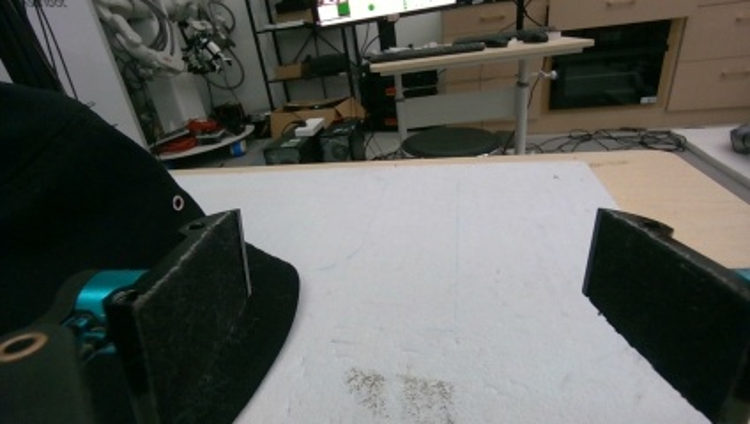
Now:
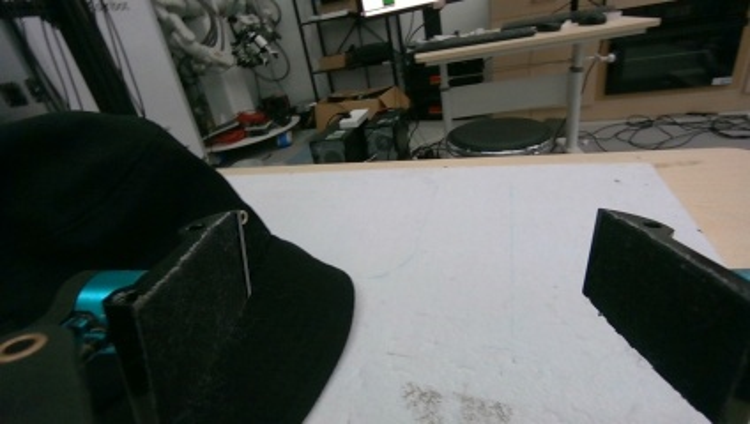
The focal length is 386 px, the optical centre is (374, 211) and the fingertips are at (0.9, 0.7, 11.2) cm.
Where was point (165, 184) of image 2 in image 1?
[87, 162]
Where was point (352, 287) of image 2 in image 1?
[298, 278]
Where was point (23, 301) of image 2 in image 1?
out of view
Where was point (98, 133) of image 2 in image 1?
[10, 103]
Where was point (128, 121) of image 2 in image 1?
[45, 94]
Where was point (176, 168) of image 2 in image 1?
[99, 145]
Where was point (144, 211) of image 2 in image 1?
[61, 190]
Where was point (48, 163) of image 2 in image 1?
out of view
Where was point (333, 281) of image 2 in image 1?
[280, 274]
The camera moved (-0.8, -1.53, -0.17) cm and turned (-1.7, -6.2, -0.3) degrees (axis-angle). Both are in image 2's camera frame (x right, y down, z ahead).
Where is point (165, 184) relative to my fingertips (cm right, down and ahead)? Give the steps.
Match in image 1: (87, 162)
Lens distortion: small
Without the rotation = (87, 162) rotated by (1.7, 6.2, 0.3) degrees = (147, 153)
Disparity in y = 153 - 184 = -31 px
Pixels from centre = 153 - 211 = -58 px
Depth = (focal length * move down - pixels from centre * move ahead) / disparity = (386 * (-1.53) - (-58) * (-0.17)) / (-31) = (-590.58 - 9.86) / (-31) = -600.44 / (-31) = 19.4 cm
Right of the camera = (x - centre x) * depth / focal length = (165 - 374) * 19.4 / 386 = -10.5 cm
Down from the camera = (y - centre y) * depth / focal length = (184 - 211) * 19.4 / 386 = -1.4 cm
Offset = (right, down, depth) - fingertips = (-10.5, -1.4, 19.4) - (0.9, 0.7, 11.2) = (-11.4, -2.1, 8.2) cm
Would the fingertips close on that exact spot? no
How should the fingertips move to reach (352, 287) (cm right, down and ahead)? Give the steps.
Match in image 1: (298, 278)
Lens distortion: small
Without the rotation = (298, 278) rotated by (1.7, 6.2, 0.3) degrees = (341, 265)
Disparity in y = 265 - 287 = -22 px
Pixels from centre = 265 - 211 = 54 px
Depth = (focal length * move down - pixels from centre * move ahead) / disparity = (386 * (-1.53) - 54 * (-0.17)) / (-22) = (-590.58 - (-9.18)) / (-22) = -581.4 / (-22) = 26.4 cm
Right of the camera = (x - centre x) * depth / focal length = (352 - 374) * 26.4 / 386 = -1.5 cm
Down from the camera = (y - centre y) * depth / focal length = (287 - 211) * 26.4 / 386 = 5.2 cm
Offset = (right, down, depth) - fingertips = (-1.5, 5.2, 26.4) - (0.9, 0.7, 11.2) = (-2.4, 4.5, 15.2) cm
Would the fingertips close on that exact spot? no
